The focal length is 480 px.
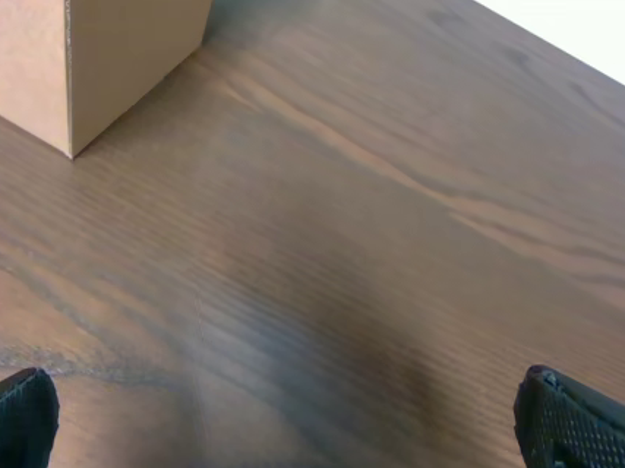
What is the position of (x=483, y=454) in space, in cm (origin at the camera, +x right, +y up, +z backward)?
(8.2, -10.6, -23.4)

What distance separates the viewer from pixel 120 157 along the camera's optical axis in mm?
247

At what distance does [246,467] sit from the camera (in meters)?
0.189

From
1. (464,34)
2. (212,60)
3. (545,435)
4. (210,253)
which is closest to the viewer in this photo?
(545,435)

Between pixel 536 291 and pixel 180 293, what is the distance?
224mm

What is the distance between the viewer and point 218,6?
0.353 m

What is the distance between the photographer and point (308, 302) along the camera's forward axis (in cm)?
24.2

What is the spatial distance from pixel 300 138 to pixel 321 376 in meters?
0.154

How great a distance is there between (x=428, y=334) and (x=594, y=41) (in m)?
0.457

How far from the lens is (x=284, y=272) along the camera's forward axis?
0.247m

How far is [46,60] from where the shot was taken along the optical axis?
190 mm

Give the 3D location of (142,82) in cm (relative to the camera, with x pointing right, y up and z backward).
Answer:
(-9.7, 8.7, -26.4)

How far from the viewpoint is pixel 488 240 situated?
0.320 metres

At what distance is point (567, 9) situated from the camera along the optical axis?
0.524 m

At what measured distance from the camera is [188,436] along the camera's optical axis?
187 mm

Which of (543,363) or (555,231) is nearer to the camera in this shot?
(543,363)

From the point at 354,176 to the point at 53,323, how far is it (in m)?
0.192

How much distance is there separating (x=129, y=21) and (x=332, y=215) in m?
0.147

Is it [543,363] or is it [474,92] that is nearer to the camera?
[543,363]

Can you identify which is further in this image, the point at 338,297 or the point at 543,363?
the point at 543,363

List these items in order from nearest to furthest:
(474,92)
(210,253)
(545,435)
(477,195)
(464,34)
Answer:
(545,435) < (210,253) < (477,195) < (474,92) < (464,34)

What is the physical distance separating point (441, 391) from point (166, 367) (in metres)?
0.137

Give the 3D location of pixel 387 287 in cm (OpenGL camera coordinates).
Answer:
(4.1, -3.0, -26.7)
